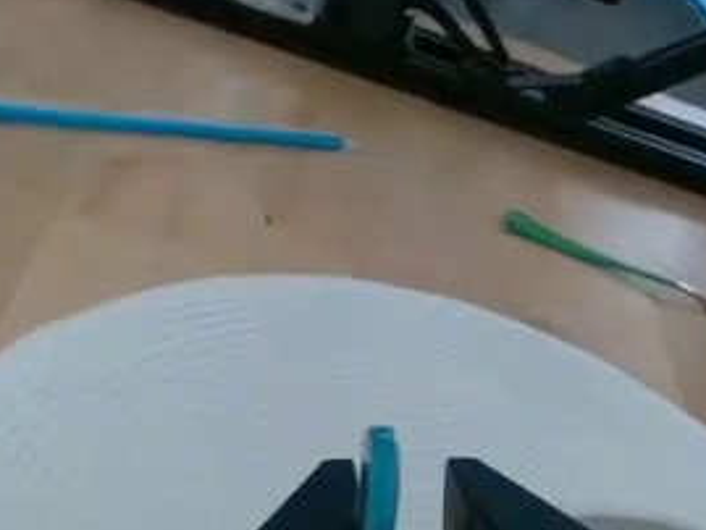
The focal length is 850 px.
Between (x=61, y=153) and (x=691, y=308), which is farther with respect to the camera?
(x=691, y=308)

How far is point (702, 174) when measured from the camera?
0.578 meters

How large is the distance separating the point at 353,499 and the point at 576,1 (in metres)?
0.876

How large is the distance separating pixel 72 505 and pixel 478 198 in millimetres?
300

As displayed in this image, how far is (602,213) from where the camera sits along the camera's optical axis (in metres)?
0.507

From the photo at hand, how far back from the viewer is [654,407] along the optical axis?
0.364 meters

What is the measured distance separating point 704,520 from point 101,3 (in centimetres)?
41.9

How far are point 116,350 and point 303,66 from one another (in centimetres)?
29.0

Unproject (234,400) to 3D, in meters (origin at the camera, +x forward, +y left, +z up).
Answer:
(0.287, 0.041, -0.046)

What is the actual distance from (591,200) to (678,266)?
6.4 cm

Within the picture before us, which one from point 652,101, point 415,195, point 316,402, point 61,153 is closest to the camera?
point 316,402

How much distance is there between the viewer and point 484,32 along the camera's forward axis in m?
0.574

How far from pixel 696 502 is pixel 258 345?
0.177 meters

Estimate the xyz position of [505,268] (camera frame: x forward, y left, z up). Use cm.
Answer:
(42.1, -7.4, -0.3)

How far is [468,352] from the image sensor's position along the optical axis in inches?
13.81

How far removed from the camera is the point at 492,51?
572mm

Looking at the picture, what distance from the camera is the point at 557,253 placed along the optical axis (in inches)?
17.77

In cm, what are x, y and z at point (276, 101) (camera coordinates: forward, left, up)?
(48.2, 4.3, 9.0)

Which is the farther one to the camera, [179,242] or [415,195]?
[415,195]

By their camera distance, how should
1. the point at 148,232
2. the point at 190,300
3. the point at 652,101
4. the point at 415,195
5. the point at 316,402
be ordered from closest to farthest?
the point at 316,402, the point at 190,300, the point at 148,232, the point at 415,195, the point at 652,101

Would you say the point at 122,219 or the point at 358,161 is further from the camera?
the point at 358,161

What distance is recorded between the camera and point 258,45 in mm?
532

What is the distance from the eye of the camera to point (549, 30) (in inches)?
34.42
